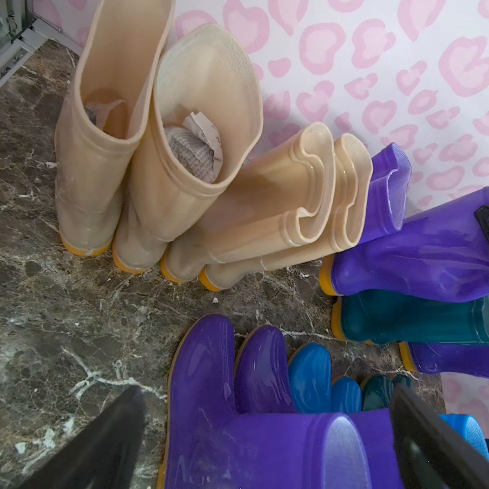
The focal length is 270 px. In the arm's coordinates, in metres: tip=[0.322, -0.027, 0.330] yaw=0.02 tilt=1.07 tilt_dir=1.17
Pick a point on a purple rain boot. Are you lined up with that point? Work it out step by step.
Purple rain boot: pixel (232, 449)
Going straight down, the gripper lands at: (103, 391)
Error right in the image ≈ 0.083 m
Error up in the image ≈ -0.042 m
Image right, in the arm's axes = (cos(yaw), sin(yaw)) = (cos(0.02), sin(0.02)) = (1.000, 0.020)
Image up, in the arm's axes = (-sin(yaw), cos(yaw)) = (-0.020, 1.000)
Move = error right × image right + error up × image up = 0.083 × (1.000, 0.020) + (-0.042) × (-0.020, 1.000) = (0.084, -0.040) m
Target = tip + move = (0.322, -0.027) + (0.084, -0.040) = (0.406, -0.067) m
Distance to move = √(0.084² + (-0.040)²) = 0.093 m
Lined up (within 0.02 m)? 0.093 ≥ 0.02, so no
